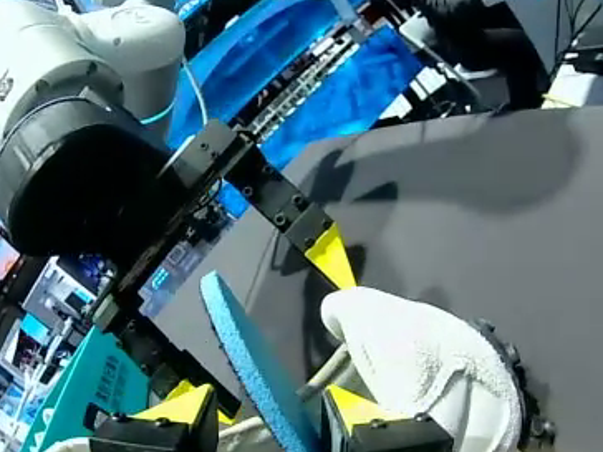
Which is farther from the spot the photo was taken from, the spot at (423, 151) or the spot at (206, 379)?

The spot at (423, 151)

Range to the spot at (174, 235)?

6.8 inches

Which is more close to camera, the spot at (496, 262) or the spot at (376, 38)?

The spot at (496, 262)

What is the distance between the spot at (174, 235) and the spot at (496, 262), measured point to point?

8.1 inches

